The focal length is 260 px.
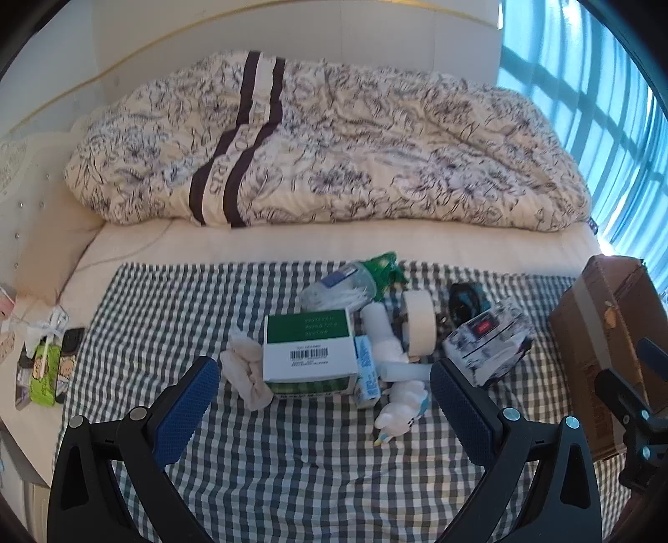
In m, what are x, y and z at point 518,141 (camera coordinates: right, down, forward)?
(0.508, -0.378, 0.446)

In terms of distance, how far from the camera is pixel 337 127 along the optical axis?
1.902 feet

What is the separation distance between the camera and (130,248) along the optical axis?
1.609 ft

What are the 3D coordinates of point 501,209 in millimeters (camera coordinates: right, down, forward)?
(351, -153, 404)

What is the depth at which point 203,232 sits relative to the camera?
1.622 feet

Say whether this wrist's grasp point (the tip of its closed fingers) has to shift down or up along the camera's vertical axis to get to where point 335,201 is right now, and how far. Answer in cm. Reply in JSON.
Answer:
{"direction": "up", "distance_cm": 18.4}

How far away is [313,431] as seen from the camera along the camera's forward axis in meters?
0.254

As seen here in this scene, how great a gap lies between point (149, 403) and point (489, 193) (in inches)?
26.96

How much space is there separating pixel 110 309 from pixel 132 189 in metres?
0.343

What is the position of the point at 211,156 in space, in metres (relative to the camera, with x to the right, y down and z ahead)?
(-0.265, -0.306, 0.510)

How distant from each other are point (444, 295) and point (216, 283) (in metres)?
0.358

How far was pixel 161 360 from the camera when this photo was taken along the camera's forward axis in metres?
0.315

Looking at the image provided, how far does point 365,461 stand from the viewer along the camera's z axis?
0.757ft

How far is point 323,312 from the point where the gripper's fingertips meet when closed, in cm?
13.7

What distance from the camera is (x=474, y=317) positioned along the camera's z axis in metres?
0.297

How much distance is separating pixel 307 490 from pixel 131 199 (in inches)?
27.55

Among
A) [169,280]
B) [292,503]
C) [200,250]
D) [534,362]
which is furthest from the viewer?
[200,250]

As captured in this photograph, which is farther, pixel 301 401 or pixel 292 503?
pixel 301 401

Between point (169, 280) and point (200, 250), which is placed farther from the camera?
point (200, 250)

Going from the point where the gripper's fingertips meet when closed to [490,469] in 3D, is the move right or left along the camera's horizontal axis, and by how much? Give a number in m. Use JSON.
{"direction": "right", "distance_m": 0.043}

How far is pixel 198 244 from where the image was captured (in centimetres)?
47.1

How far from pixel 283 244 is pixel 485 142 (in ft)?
1.765

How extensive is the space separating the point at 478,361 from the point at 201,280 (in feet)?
1.398

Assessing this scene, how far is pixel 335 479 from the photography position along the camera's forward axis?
0.218 metres

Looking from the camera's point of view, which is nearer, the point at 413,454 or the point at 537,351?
the point at 413,454

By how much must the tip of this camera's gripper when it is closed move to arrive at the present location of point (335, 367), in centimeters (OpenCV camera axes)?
(1.0, 4.0, 9.9)

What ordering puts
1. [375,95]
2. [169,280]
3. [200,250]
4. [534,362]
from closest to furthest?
[534,362] → [169,280] → [200,250] → [375,95]
